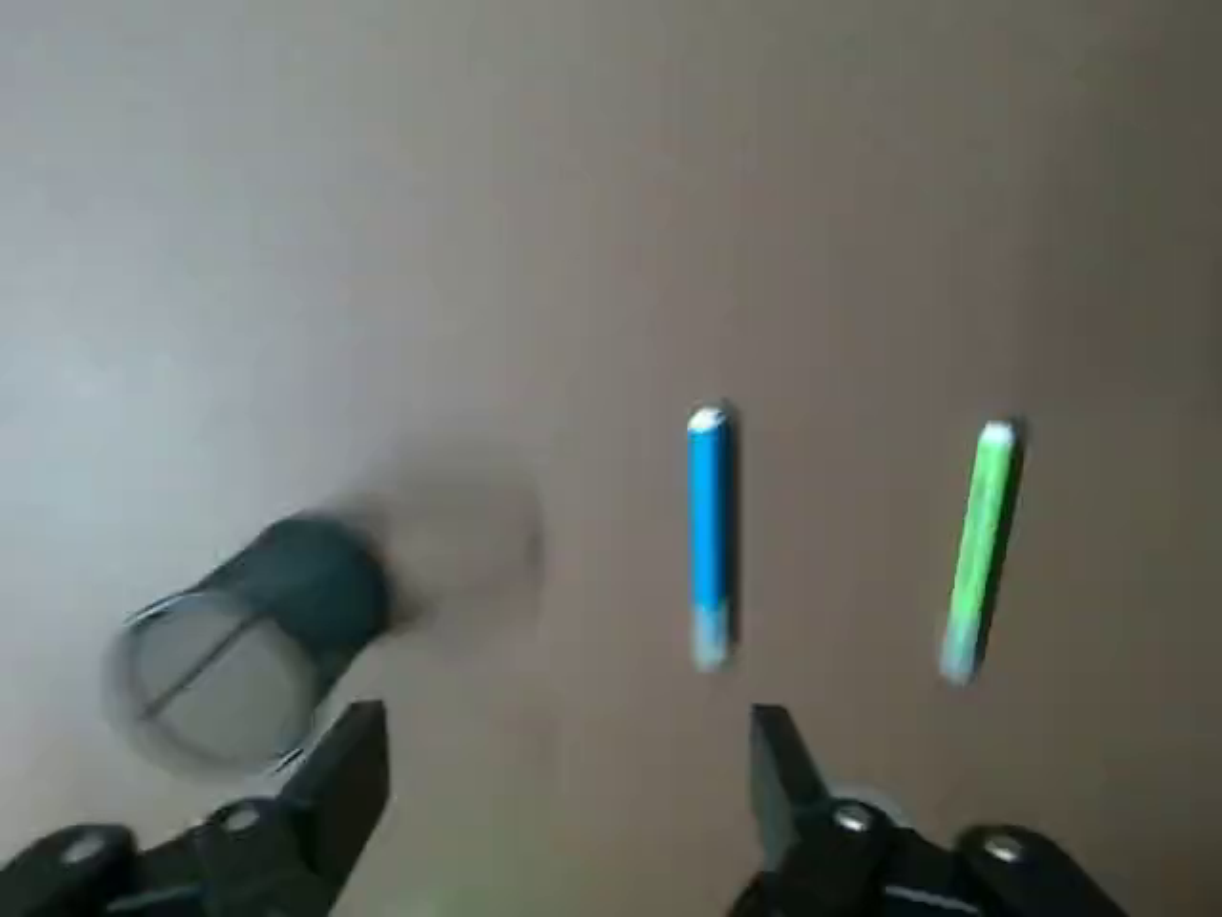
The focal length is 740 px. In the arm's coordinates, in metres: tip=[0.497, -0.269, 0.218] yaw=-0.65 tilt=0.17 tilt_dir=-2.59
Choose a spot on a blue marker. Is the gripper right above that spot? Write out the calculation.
Blue marker: pixel (709, 535)
Where the gripper would land: (625, 450)
Offset right in the image: about 0.042 m
Offset up in the image: about -0.042 m
Image right, in the arm's axes = (cos(yaw), sin(yaw)) = (cos(-0.65), sin(-0.65)) = (0.796, -0.605)
Image up, in the arm's axes = (-sin(yaw), cos(yaw)) = (0.605, 0.796)
Move = offset right * image right + offset up * image up = 0.042 * (0.796, -0.605) + (-0.042) * (0.605, 0.796) = (0.008, -0.059) m
Target = tip + move = (0.497, -0.269) + (0.008, -0.059) = (0.505, -0.328) m
Distance to move = sqrt(0.008^2 + (-0.059)^2) = 0.060 m
Lined up (within 0.02 m)? 0.060 >= 0.02, so no
